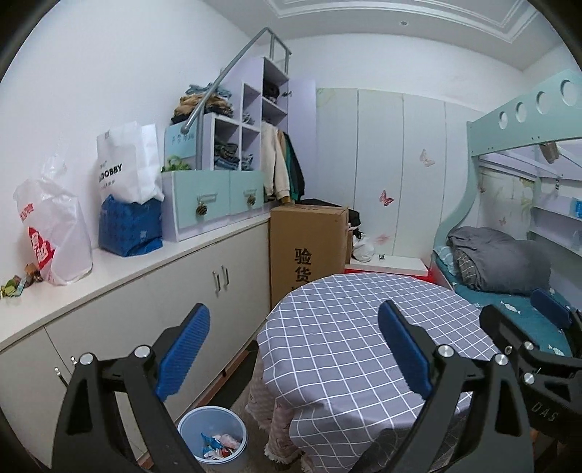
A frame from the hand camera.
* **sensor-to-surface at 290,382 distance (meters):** 0.320
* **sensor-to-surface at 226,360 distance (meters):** 1.050
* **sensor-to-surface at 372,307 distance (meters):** 0.533
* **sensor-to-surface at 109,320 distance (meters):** 0.444
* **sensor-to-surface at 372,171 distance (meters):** 1.735
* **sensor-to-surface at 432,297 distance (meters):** 0.554
